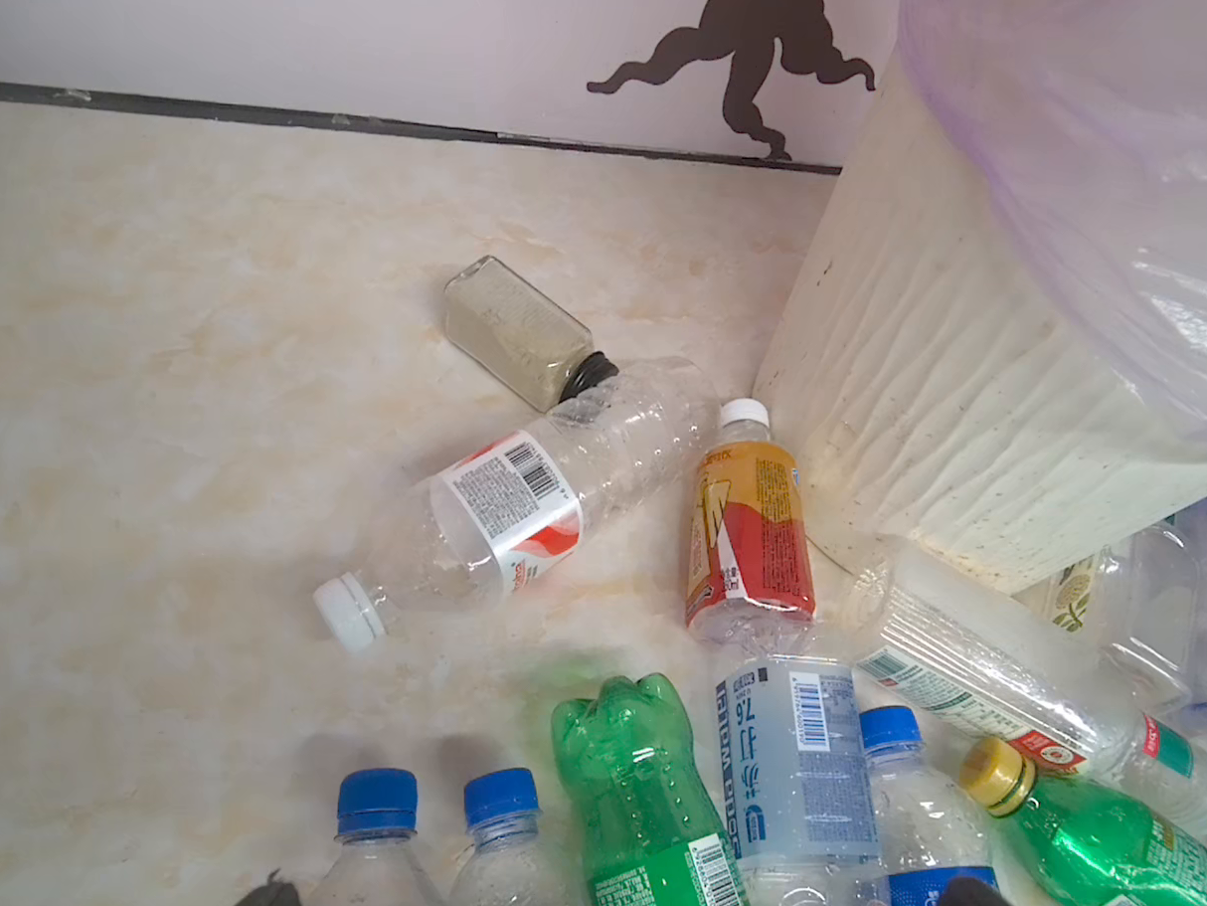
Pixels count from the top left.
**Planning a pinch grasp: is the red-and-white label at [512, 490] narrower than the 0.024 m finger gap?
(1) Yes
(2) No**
2

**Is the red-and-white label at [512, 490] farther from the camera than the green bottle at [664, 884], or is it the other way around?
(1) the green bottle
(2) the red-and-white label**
2

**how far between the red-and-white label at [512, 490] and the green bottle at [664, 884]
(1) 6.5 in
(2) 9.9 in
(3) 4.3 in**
1

